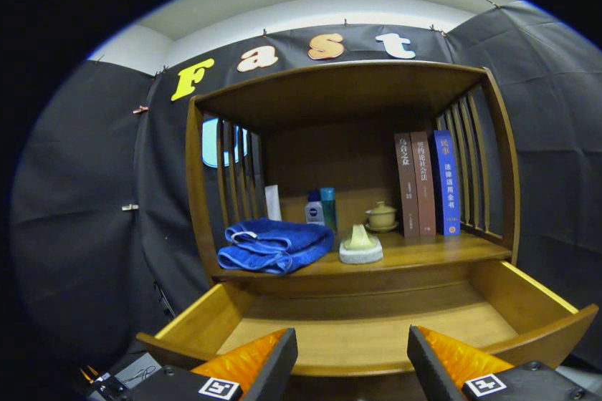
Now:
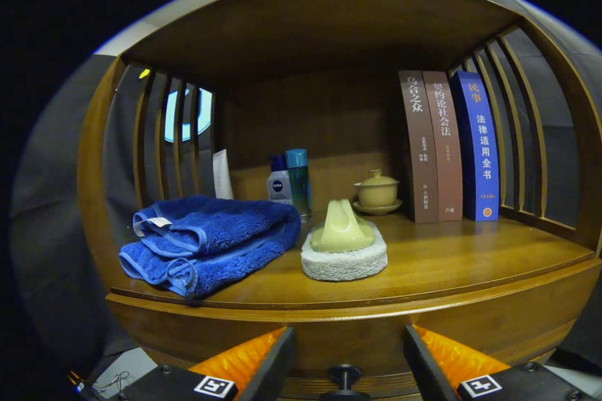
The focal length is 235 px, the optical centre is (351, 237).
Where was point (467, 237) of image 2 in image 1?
[438, 244]
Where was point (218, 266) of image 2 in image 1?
[298, 258]
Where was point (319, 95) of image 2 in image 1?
[340, 144]
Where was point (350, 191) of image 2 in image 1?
[363, 216]
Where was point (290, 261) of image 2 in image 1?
[330, 257]
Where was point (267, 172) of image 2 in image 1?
[305, 201]
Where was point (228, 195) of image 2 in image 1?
[278, 216]
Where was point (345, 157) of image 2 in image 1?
[359, 191]
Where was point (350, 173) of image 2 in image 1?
[362, 202]
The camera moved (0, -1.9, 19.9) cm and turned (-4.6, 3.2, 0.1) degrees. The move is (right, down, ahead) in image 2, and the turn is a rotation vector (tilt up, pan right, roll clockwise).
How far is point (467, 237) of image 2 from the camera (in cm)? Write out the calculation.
Same point in image 1: (438, 244)
Lens distortion: too large to triangulate
Depth by eye: about 24.1 cm
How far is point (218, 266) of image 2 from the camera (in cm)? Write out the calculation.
Same point in image 1: (298, 258)
Lens distortion: too large to triangulate
Depth by eye: about 16.5 cm
